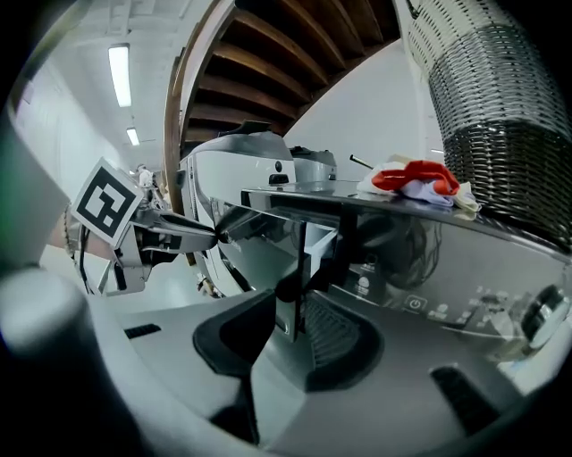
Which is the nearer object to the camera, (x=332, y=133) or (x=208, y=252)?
(x=208, y=252)

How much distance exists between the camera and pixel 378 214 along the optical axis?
3.89 inches

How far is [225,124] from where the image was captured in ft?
3.630

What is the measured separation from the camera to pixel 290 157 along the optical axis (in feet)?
2.279

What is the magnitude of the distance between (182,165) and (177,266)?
4.272ft

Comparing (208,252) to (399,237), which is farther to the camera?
(208,252)

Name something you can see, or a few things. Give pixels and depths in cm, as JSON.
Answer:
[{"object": "panel", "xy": [411, 263], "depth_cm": 8.5}]

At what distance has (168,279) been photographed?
1.083 metres

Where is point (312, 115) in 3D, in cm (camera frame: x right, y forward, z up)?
(26.7, 132.9, 131.1)

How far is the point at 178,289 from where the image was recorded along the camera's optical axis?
0.987m

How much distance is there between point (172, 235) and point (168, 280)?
157.7 cm

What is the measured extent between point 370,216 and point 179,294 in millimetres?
1490

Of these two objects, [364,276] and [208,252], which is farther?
[208,252]

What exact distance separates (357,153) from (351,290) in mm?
1514

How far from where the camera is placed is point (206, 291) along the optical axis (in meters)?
0.979

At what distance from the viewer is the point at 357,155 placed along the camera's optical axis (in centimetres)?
123.4

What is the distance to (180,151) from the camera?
1.022m

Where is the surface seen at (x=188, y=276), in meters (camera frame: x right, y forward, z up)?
(-1.059, 1.158, -0.530)
